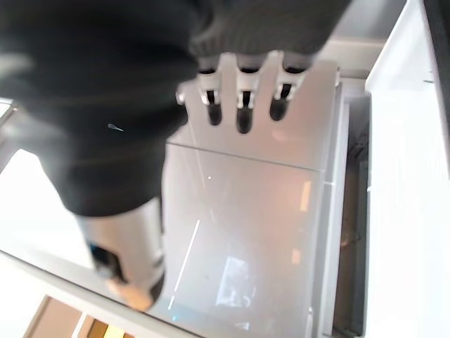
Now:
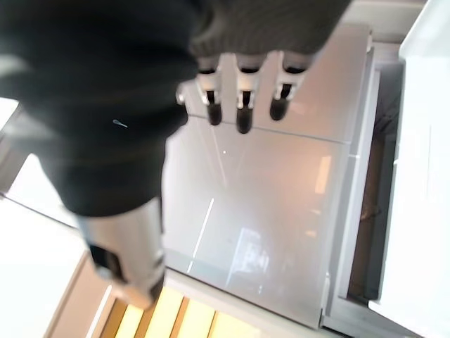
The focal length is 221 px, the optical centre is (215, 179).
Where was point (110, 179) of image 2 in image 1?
on the gripper
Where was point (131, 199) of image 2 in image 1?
on the gripper
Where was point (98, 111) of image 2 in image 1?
on the gripper
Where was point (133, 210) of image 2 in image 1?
on the gripper
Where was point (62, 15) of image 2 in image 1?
on the gripper
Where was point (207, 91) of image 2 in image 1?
on the gripper
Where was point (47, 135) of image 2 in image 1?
on the gripper
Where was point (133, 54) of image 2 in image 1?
on the gripper
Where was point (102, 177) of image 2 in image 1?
on the gripper
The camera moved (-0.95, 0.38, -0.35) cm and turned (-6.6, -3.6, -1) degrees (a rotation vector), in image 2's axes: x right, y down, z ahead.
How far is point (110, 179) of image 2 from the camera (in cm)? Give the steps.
Match in image 1: it moves with the camera, so can't triangulate
Depth by eye ≈ 6.1 cm
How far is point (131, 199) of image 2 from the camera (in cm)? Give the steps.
Match in image 1: it moves with the camera, so can't triangulate
Depth by eye ≈ 6.5 cm
